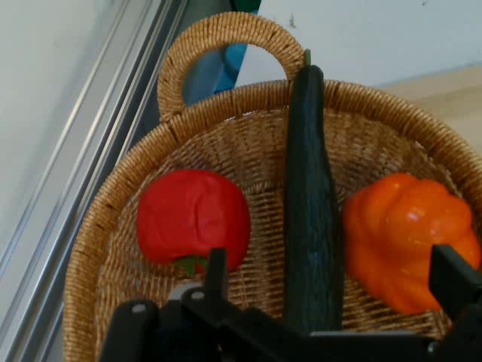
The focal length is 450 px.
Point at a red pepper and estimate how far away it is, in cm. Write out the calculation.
Location: (193, 217)
Edges: (137, 212), (249, 222)
Span in pixels = √((249 - 137)² + (222 - 212)²) = 112 px
Physical span ≈ 7.4 cm
Distance = focal length × physical span / span in pixels = 450 × 7.4 / 112 = 29.7 cm
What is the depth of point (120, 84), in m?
0.49
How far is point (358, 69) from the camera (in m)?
0.40
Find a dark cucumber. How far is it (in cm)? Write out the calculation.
Location: (310, 204)
Edges: (285, 191), (335, 191)
Span in pixels = 335 - 285 = 50 px
Physical span ≈ 2.9 cm
Distance = focal length × physical span / span in pixels = 450 × 2.9 / 50 = 26.1 cm
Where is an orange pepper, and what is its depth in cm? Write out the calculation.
Location: (407, 237)
Edges: (363, 287), (449, 193)
Span in pixels = √((449 - 363)² + (287 - 193)²) = 127 px
Physical span ≈ 7.4 cm
Distance = focal length × physical span / span in pixels = 450 × 7.4 / 127 = 26.2 cm
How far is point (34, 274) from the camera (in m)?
0.41
